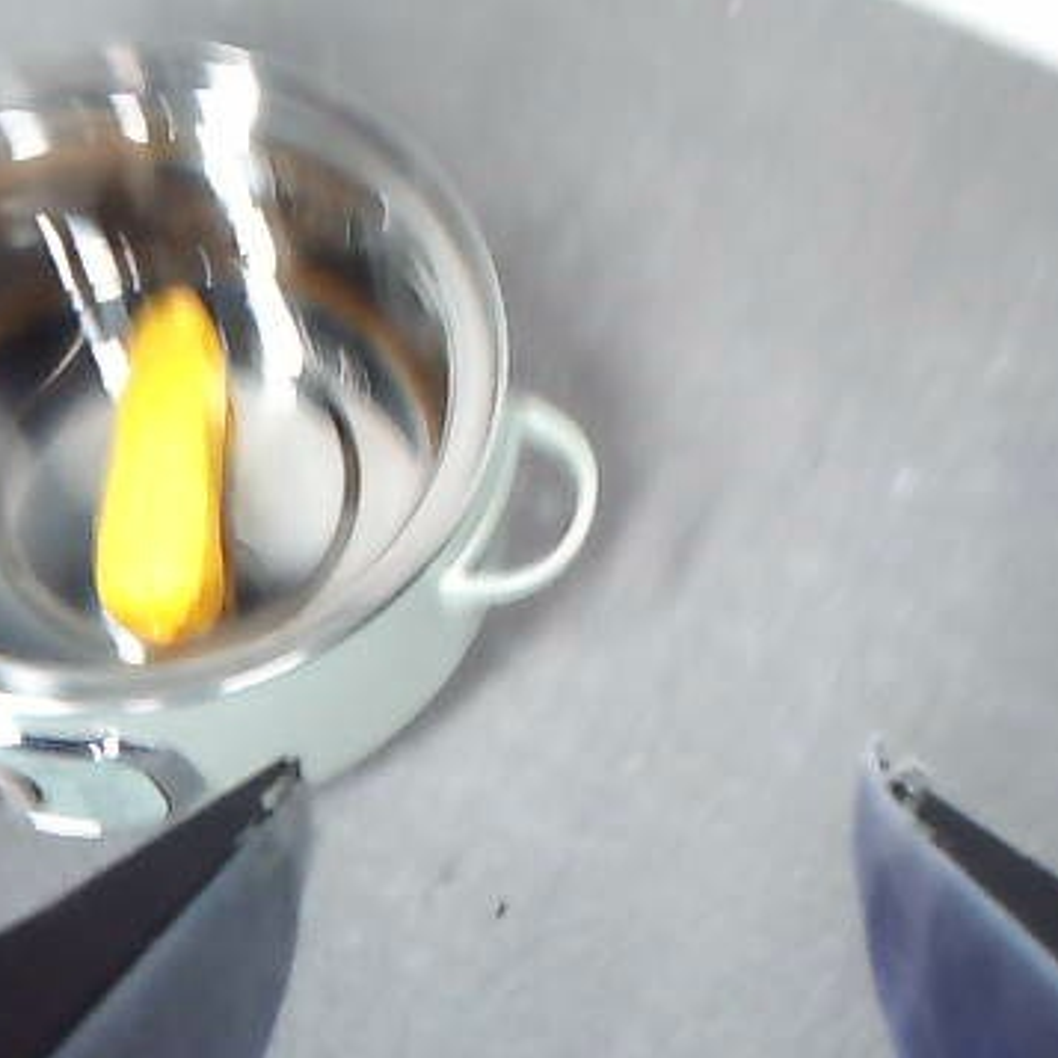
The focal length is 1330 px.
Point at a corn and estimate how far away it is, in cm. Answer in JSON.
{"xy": [170, 469], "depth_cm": 46.5}
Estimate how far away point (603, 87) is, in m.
0.67
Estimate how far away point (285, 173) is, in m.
0.46
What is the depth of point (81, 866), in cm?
48.3
